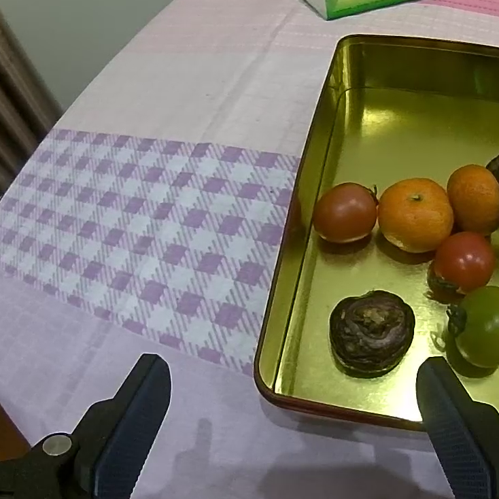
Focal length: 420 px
> If the robot picked up the cloth near (136, 238), would it need to carry it left or right to reach the gold tin tray near (404, 106)?
right
> The cloth near (136, 238): which way does the dark wrinkled fruit near (370, 327) have to move to get there, right or left?
left
> To reach the gold tin tray near (404, 106), which vertical direction in the picture must the cloth near (136, 238) travel?
up
> With the gripper camera view in mind, would the dark wrinkled fruit near (370, 327) be narrower than 0.016m? Write 1 for yes and 0 for no.
0
> Which direction in the image, down or up, should the dark wrinkled fruit near (370, 327) be moved toward the gold tin tray near (404, 106)?
up
> relative to the camera, is the gold tin tray near (404, 106) farther or closer than the dark wrinkled fruit near (370, 327)?
farther
